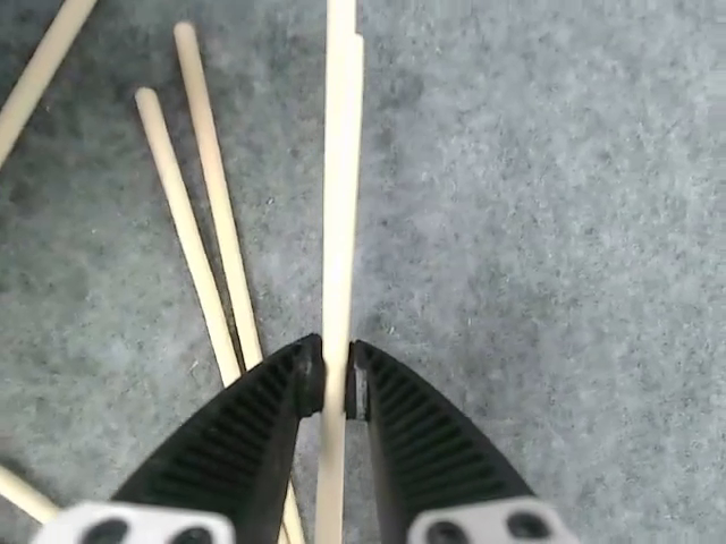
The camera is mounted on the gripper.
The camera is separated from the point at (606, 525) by 8 in.
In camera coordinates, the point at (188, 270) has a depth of 6 in.
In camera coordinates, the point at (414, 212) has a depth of 7 in.
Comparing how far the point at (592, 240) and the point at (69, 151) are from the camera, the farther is the point at (592, 240).
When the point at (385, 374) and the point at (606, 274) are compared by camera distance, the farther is the point at (606, 274).
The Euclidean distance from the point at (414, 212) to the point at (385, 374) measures 3 in.
